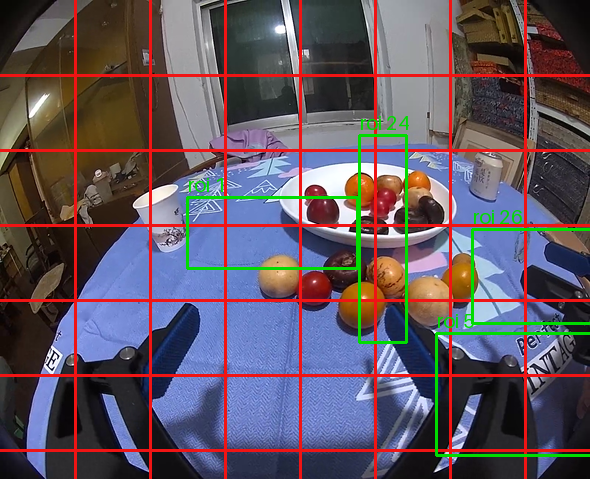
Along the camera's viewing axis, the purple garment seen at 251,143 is 105.1 centimeters out.
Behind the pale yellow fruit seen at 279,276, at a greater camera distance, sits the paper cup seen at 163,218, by 7.0 centimeters.
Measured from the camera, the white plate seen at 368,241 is 21.6 centimeters away.
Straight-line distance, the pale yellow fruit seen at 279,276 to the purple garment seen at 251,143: 101.8 centimeters.
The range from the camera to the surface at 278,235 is 29.7 centimeters.
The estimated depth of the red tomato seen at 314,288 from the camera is 18.6 centimeters.
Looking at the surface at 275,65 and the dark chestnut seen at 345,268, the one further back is the surface at 275,65.
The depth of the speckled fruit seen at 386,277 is 17.2 centimeters.
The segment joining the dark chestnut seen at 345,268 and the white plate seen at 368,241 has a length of 4.0 centimeters.
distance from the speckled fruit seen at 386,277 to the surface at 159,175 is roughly 123.0 centimeters
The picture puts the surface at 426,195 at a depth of 25.8 centimeters.
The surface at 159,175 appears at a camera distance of 103.4 centimeters.
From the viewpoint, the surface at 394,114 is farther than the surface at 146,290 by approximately 96.1 centimeters.
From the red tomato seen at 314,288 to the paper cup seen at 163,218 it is 22.2 centimeters.
